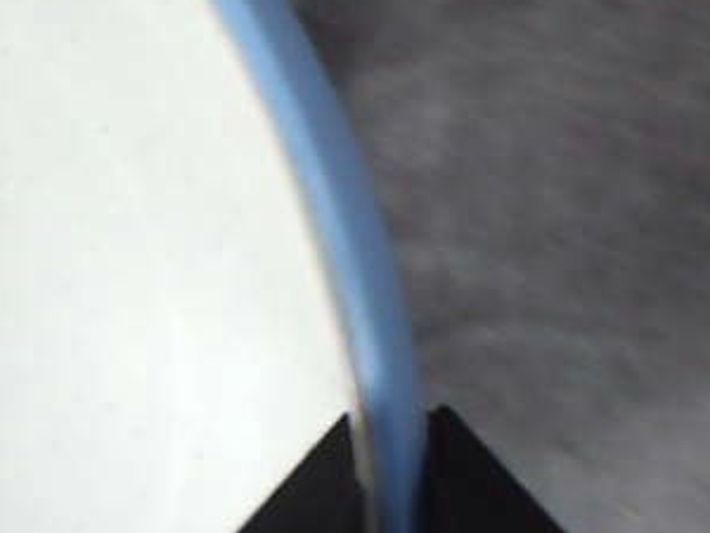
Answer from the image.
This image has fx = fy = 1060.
Pixel (540, 124) appears at a camera distance of 7.9in.
The distance between the camera and pixel (216, 280) comes out to 5.9in.
The depth of pixel (474, 347) exceeds that of pixel (704, 76) by 1.5in.
The range from the camera to pixel (670, 91) is 7.3in.
The nearer to the camera, of pixel (192, 382) and pixel (706, 181), is pixel (192, 382).
